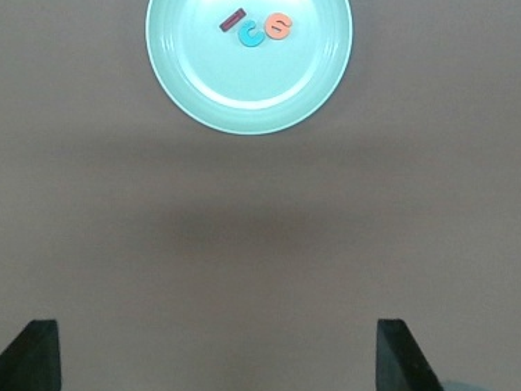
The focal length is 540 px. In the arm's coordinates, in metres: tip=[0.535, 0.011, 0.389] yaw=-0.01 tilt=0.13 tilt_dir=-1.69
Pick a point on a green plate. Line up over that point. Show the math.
Green plate: pixel (239, 88)
Spot straight below the gripper: (248, 108)
Error right in the image ≈ -0.009 m
Error up in the image ≈ 0.021 m
Image right, in the arm's axes = (cos(yaw), sin(yaw)) = (cos(-0.01), sin(-0.01)) = (1.000, -0.010)
Image up, in the arm's axes = (-sin(yaw), cos(yaw)) = (0.010, 1.000)
Move = error right · image right + error up · image up = -0.009 · (1.000, -0.010) + 0.021 · (0.010, 1.000) = (-0.009, 0.021) m
Target = tip + move = (0.535, 0.011) + (-0.009, 0.021) = (0.526, 0.032) m
Length of the move = √((-0.009)² + 0.021²) = 0.023 m
Lined up before moving (within 0.02 m)? 0.023 ≥ 0.02, so no
